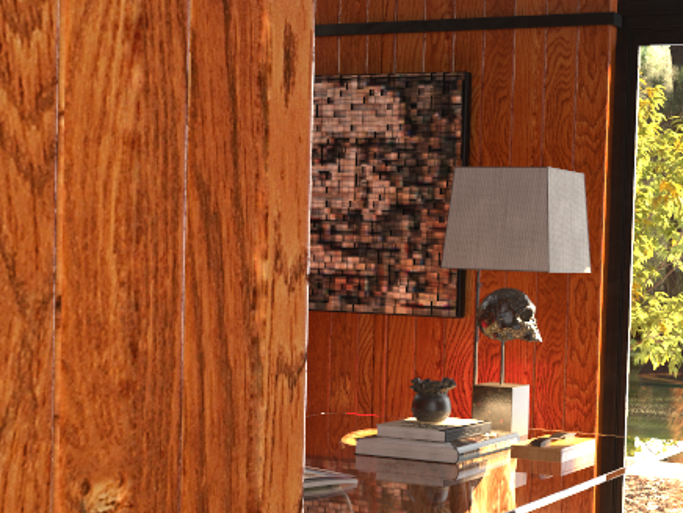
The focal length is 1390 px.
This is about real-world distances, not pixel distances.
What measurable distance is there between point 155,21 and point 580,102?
157 inches

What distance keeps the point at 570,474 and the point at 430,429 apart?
0.40 metres

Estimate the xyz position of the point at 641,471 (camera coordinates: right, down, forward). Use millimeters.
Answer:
(1035, 743, 4706)

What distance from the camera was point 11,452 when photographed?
0.79 meters

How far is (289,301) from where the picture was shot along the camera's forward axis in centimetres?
103

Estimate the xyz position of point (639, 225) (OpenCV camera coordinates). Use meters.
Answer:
(1.03, -0.11, 4.72)

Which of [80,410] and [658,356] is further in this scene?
[658,356]

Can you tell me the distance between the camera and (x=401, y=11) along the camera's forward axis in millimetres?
5118

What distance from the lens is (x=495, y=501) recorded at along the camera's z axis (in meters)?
2.76

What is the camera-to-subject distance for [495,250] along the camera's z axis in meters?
3.67

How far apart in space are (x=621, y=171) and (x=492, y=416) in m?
1.34

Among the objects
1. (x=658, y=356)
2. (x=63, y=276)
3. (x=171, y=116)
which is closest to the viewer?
(x=63, y=276)

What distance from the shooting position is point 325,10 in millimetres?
5280

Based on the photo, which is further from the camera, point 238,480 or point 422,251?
point 422,251

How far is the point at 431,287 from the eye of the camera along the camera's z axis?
16.3 ft

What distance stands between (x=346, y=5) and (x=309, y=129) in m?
4.27

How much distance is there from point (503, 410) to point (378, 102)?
5.53 ft

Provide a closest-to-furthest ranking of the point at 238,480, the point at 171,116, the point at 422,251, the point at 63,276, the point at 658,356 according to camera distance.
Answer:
the point at 63,276 → the point at 171,116 → the point at 238,480 → the point at 658,356 → the point at 422,251

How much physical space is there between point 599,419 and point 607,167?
872mm

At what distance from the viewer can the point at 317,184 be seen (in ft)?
17.1

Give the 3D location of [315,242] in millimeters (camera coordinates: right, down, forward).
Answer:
(-92, -51, 5214)

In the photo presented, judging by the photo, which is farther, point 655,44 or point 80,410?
point 655,44

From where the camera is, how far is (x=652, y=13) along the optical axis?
4.69 m
